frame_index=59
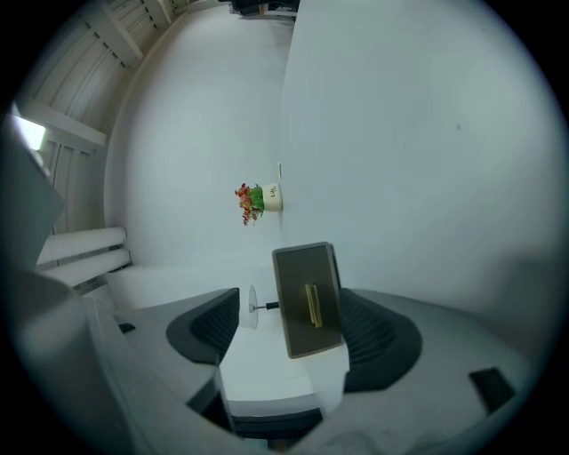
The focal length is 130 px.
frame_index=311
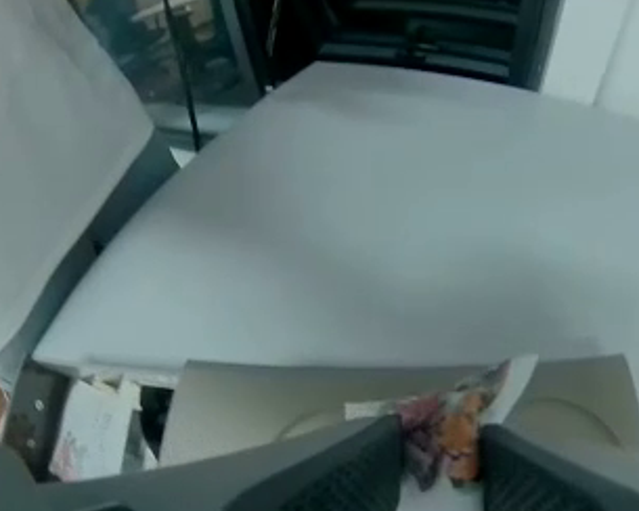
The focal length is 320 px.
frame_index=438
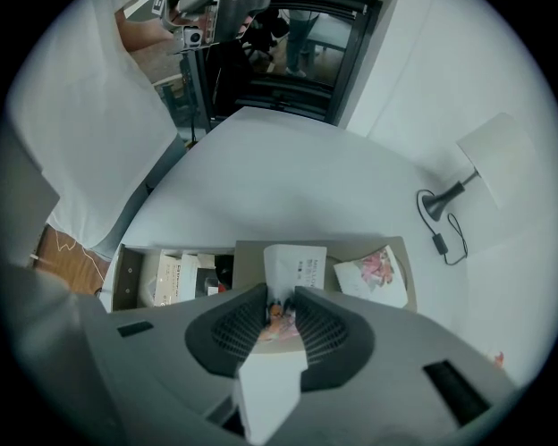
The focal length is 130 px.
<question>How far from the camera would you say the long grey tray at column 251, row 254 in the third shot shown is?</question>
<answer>143 mm</answer>
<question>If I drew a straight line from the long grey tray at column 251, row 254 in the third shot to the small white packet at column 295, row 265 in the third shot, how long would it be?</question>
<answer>52 mm</answer>
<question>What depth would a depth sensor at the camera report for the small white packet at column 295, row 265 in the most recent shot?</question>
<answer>116 mm</answer>
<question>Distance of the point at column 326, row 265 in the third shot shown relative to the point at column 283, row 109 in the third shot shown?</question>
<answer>1199 mm</answer>
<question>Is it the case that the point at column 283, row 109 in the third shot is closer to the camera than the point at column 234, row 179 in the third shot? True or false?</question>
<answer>false</answer>
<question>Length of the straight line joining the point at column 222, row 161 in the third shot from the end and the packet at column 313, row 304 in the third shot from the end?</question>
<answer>1140 mm</answer>
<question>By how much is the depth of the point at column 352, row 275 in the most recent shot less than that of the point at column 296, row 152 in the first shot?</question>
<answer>120 mm</answer>
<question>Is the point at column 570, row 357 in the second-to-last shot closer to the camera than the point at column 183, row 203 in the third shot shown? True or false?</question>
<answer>true</answer>
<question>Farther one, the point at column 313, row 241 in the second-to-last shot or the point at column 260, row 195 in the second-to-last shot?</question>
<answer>the point at column 260, row 195 in the second-to-last shot</answer>
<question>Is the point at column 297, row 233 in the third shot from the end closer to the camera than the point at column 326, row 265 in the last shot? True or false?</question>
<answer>false</answer>
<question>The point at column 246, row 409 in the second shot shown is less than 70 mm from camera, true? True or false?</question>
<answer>false</answer>
